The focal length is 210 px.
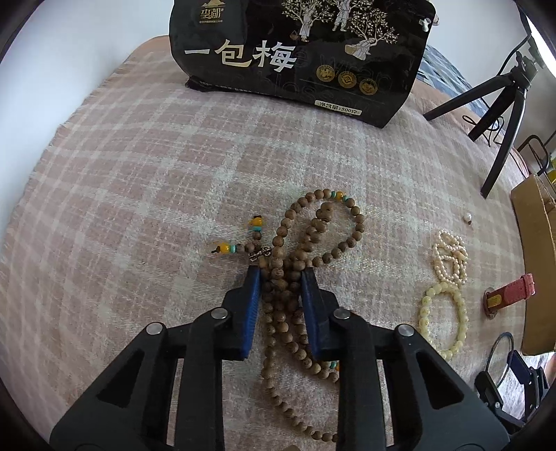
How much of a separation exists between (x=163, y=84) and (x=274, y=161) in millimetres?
190

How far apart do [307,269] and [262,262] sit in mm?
26

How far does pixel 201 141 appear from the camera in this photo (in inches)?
6.24

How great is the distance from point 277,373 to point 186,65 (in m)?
0.274

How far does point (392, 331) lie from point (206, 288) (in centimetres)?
9.7

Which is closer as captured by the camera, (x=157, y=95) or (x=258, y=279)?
(x=258, y=279)

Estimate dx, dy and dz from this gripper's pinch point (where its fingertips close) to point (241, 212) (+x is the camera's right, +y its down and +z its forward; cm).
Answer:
(-2.3, -3.9, 0.4)

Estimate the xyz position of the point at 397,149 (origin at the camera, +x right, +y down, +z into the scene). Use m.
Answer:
(0.115, -0.066, 0.177)

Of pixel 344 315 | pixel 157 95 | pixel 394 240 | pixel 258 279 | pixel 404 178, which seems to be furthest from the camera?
pixel 157 95

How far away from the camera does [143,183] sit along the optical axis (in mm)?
137

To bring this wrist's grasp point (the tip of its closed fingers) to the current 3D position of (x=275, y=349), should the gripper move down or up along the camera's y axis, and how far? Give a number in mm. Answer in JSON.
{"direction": "down", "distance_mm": 37}

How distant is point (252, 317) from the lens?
85mm

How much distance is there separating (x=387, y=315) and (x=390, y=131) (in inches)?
6.91

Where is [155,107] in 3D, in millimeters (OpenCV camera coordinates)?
(-129, -116, 176)

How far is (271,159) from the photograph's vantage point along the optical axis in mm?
155

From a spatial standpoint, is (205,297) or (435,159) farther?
(435,159)

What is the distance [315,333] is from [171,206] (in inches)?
4.61

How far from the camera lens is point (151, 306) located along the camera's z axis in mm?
103

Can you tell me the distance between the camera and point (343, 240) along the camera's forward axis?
0.434ft

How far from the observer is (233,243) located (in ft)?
0.413

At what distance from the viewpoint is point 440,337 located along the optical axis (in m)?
0.105

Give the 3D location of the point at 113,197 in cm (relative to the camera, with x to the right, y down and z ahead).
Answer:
(-12.8, -1.6, 12.9)

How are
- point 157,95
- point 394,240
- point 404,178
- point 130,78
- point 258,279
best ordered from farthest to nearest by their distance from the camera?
point 130,78, point 157,95, point 404,178, point 394,240, point 258,279

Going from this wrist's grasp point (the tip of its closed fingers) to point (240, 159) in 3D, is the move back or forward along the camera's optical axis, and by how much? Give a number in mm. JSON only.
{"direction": "forward", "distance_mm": 22}

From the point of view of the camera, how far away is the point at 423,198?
0.154 m

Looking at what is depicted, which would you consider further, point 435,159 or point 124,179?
point 435,159

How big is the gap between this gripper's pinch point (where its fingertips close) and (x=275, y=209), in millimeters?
41
